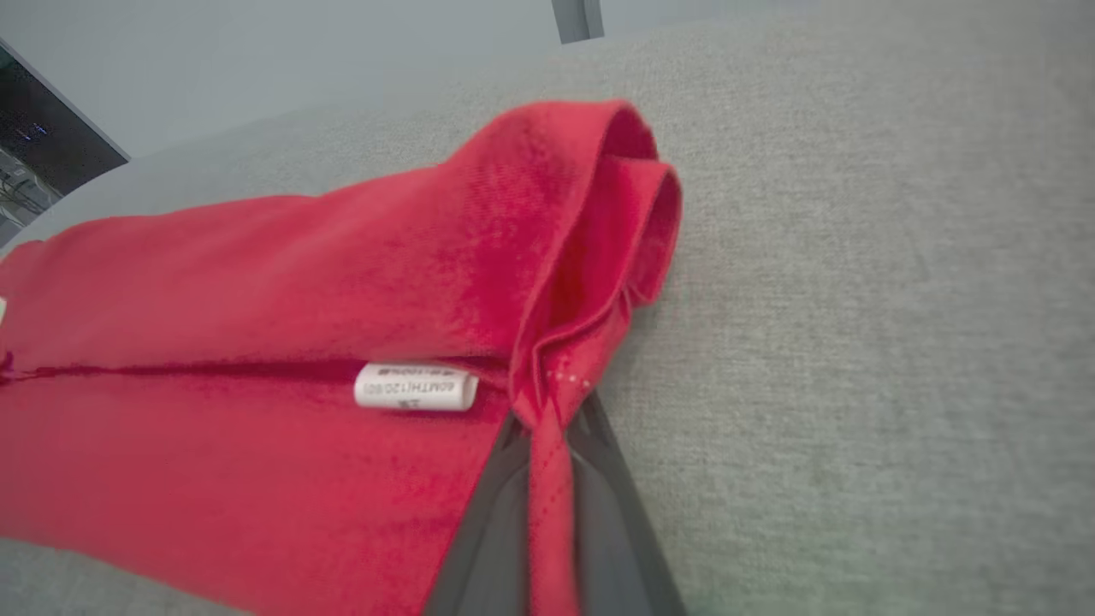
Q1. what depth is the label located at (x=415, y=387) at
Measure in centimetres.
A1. 9.6 centimetres

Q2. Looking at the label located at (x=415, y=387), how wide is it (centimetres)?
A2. 1.1 centimetres

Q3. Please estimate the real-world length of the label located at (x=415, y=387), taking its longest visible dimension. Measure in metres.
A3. 0.029 metres

